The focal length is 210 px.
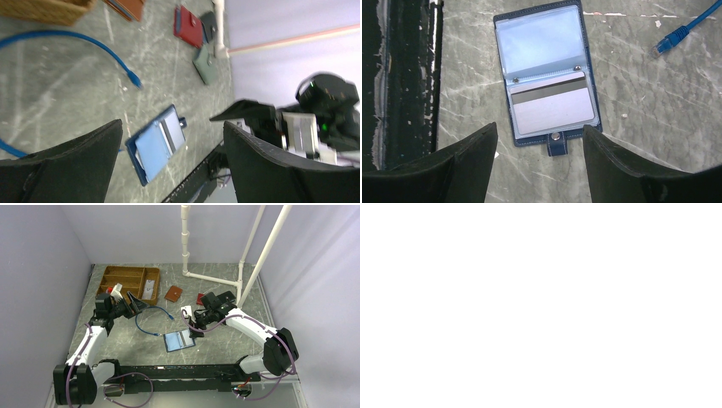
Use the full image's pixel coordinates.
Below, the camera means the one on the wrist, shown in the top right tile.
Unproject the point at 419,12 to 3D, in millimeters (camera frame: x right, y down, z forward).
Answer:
(-150, -110, 264)

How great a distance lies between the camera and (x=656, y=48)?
0.760 feet

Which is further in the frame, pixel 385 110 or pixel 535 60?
pixel 385 110

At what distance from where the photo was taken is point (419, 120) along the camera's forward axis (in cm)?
26.7

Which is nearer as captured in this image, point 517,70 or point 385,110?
point 517,70

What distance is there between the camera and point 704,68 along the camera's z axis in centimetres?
23.5

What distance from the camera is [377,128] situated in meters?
0.27

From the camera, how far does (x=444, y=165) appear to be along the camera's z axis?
0.08 m

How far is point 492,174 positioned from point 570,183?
94 millimetres

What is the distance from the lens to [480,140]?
0.11 metres

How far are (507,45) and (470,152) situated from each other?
0.552 feet

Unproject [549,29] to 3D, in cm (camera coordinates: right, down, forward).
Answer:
(0.8, -8.0, 23.6)

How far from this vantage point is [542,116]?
23.9cm

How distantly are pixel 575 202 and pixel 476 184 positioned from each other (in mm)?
180

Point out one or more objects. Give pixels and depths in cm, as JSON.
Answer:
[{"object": "black rail", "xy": [388, 69], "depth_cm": 26.9}, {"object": "card holder", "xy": [546, 69], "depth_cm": 23.7}, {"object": "pale credit card", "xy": [551, 104], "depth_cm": 23.9}]

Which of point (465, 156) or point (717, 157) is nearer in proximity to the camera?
point (465, 156)

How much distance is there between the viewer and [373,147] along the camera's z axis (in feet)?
0.88

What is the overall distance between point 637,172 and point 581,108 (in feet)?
0.56
